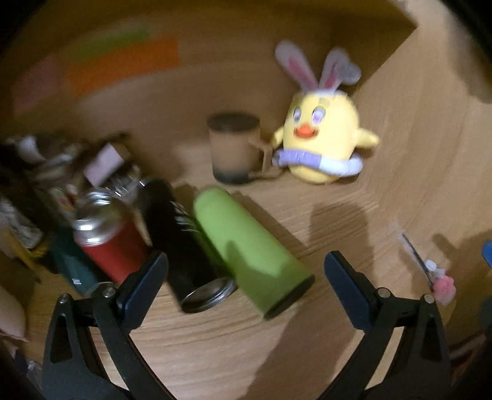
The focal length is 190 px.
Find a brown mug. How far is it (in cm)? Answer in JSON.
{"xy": [241, 157], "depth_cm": 30.5}
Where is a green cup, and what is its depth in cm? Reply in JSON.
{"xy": [267, 272], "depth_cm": 15.9}
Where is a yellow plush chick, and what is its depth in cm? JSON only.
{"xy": [322, 122], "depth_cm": 27.3}
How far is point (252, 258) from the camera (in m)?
0.173
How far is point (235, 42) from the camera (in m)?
0.249
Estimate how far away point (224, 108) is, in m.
0.331
